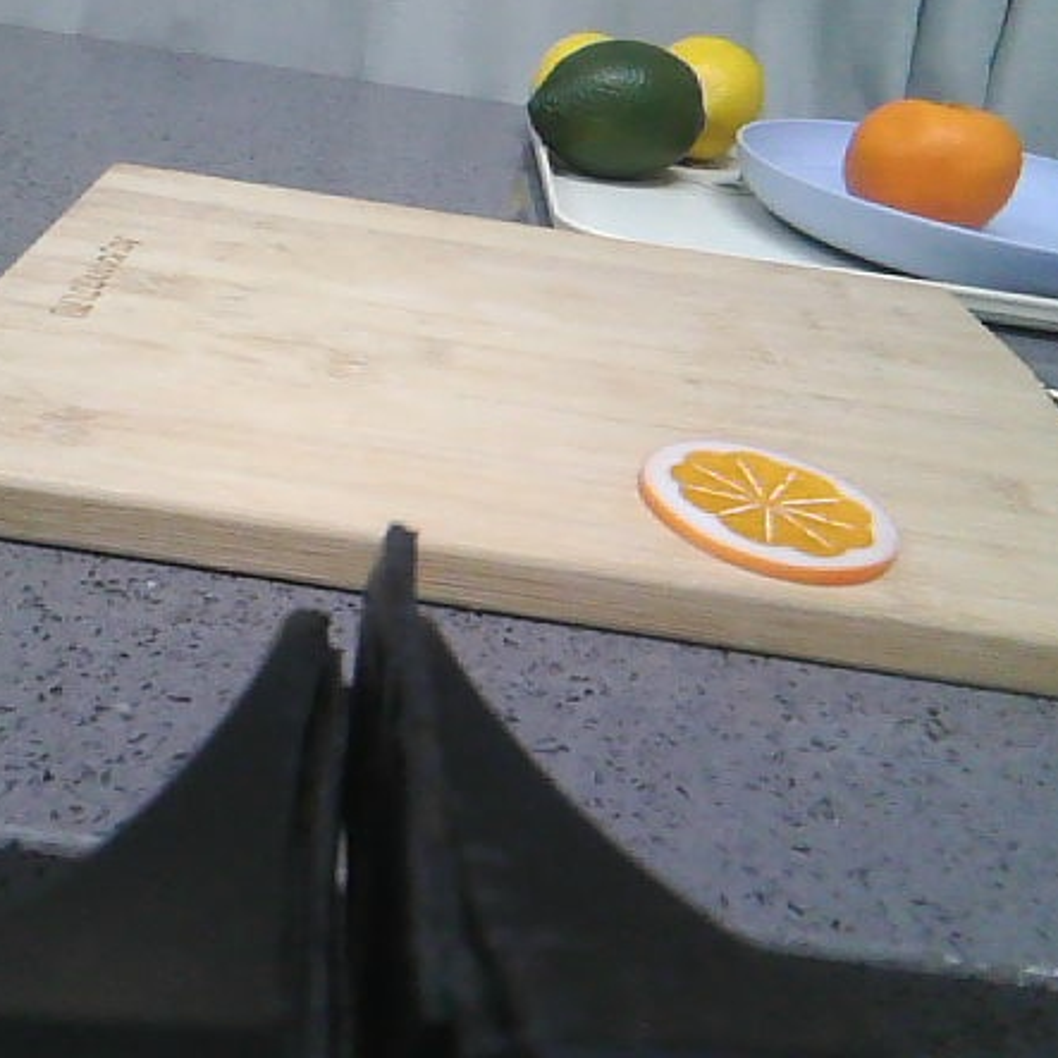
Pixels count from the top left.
1. Does the green fruit at (x=619, y=103) measure wider than 0.2 meters across?
No.
2. I want to know how far the orange slice at (x=763, y=509) is from the camera. Measure in m. Leave out the unit.
0.272
